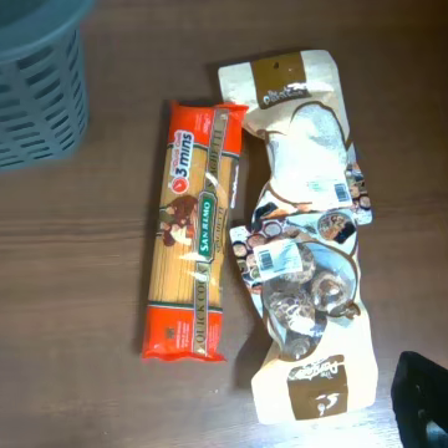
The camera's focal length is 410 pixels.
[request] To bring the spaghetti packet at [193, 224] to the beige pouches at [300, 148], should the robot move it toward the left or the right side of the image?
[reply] right
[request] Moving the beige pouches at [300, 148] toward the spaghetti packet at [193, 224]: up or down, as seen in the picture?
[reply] down
